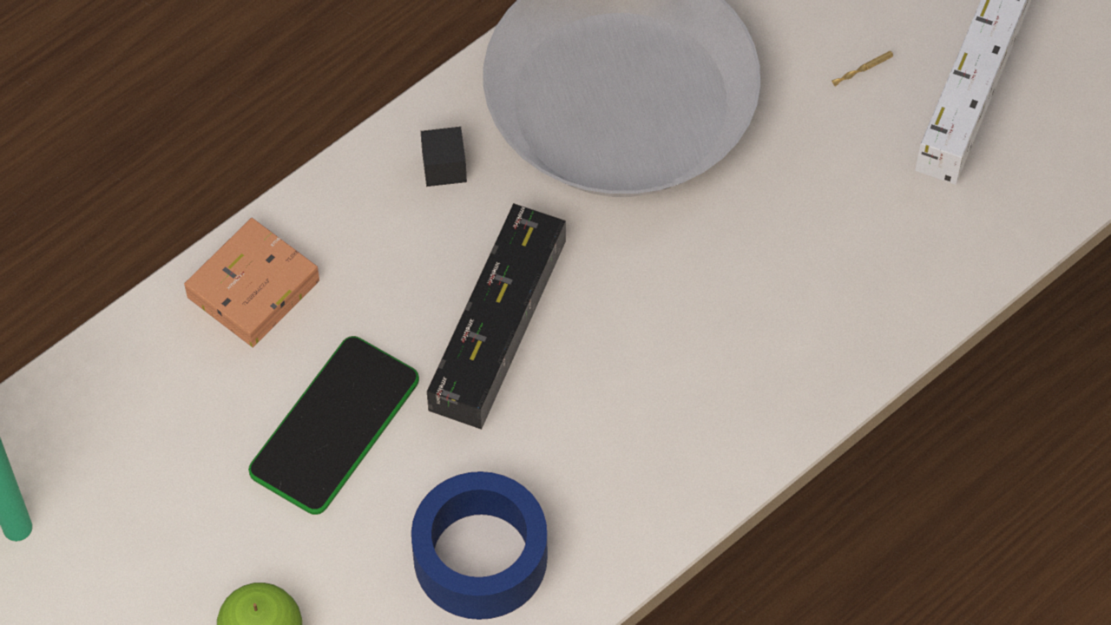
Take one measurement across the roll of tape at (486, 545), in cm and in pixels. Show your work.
Physical span ≈ 10.6 cm
Edges: (413, 550), (547, 541)
Span in the image = √((547 − 413)² + (550 − 541)²) = 134 px
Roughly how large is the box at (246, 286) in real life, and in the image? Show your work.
Physical span ≈ 8.8 cm
Edges: (215, 318), (288, 245)
Span in the image = √((288 − 215)² + (318 − 245)²) = 103 px
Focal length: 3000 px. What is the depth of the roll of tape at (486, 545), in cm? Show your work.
Depth = focal length × physical span / span in the image = 3000 × 10.6 / 134 = 237.3 cm
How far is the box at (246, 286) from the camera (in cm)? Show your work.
Depth = focal length × physical span / span in the image = 3000 × 8.8 / 103 = 256.3 cm
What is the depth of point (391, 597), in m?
2.403
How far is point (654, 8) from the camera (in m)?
2.662
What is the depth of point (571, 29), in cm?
266.1
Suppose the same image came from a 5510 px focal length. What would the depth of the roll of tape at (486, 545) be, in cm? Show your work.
Depth = focal length × physical span / span in the image = 5510 × 10.6 / 134 = 435.9 cm
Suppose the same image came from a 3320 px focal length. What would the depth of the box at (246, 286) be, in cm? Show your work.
Depth = focal length × physical span / span in the image = 3320 × 8.8 / 103 = 283.7 cm
